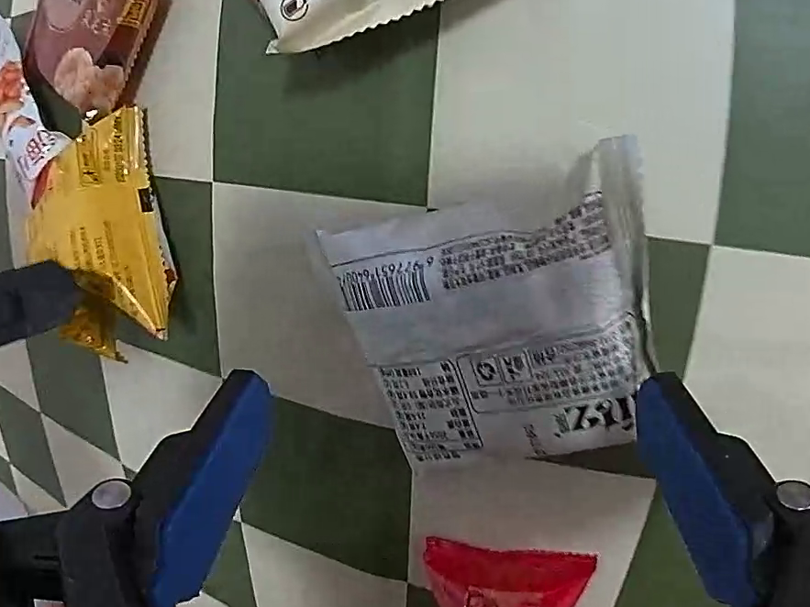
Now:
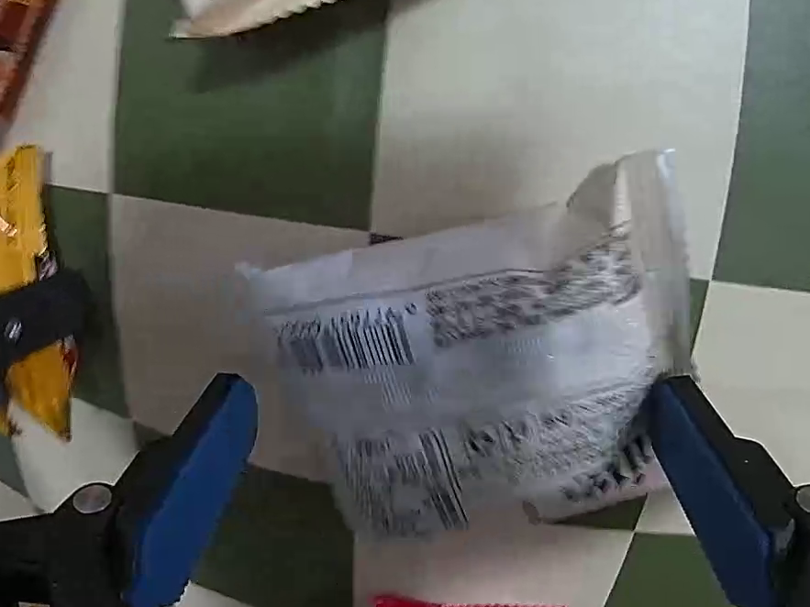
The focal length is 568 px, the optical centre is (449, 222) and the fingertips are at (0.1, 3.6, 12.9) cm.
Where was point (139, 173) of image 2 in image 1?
[237, 164]
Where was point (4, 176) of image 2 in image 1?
[113, 169]
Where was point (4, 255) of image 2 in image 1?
[117, 237]
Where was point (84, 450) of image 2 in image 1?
[170, 410]
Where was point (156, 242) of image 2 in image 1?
[251, 220]
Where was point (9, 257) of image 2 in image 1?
[122, 239]
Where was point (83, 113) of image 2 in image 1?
[189, 116]
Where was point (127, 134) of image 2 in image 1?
[225, 133]
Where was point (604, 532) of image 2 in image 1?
[628, 478]
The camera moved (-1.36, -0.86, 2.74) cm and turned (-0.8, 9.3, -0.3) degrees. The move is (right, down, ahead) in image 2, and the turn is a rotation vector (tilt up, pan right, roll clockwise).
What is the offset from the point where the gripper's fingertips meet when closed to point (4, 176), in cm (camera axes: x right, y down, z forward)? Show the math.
Same point in image 1: (113, 169)
Lens distortion: too large to triangulate
Estimated depth: about 13.8 cm
Right of the camera: about -14.1 cm
Down from the camera: about -1.4 cm
Offset = (right, down, depth) - fingertips = (-14.1, -1.4, 13.8) - (0.1, 3.6, 12.9) = (-14.2, -5.0, 0.9) cm
Between the fingers? no
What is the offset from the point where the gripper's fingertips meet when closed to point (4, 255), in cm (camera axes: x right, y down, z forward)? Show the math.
Same point in image 1: (117, 237)
Lens distortion: too large to triangulate
Estimated depth: about 14.0 cm
Right of the camera: about -14.3 cm
Down from the camera: about 1.1 cm
Offset = (right, down, depth) - fingertips = (-14.3, 1.1, 14.0) - (0.1, 3.6, 12.9) = (-14.4, -2.5, 1.1) cm
Between the fingers? no
